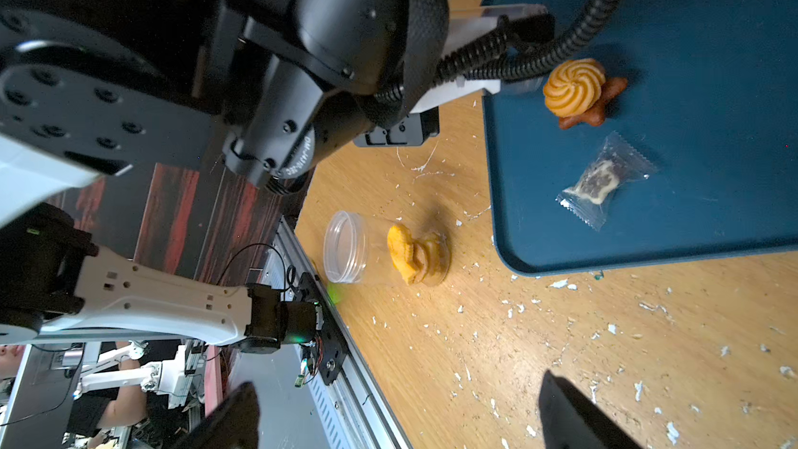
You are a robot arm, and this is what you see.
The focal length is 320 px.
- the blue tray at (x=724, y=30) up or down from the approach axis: Up.
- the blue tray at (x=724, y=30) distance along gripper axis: 6.9 in.
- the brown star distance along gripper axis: 7.5 in.
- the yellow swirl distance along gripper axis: 7.2 in.
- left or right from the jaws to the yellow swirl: Right.
